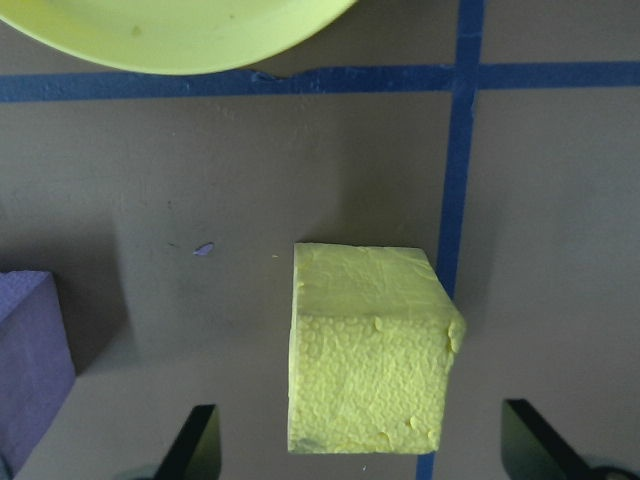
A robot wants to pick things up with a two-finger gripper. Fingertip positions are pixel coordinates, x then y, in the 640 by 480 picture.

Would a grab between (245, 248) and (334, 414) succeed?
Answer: No

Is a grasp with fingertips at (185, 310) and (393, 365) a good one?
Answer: No

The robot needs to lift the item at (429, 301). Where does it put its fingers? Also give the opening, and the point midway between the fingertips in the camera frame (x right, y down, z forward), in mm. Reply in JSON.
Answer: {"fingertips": [[255, 356], [471, 318]], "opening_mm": 89, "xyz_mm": [16, 40, 188]}

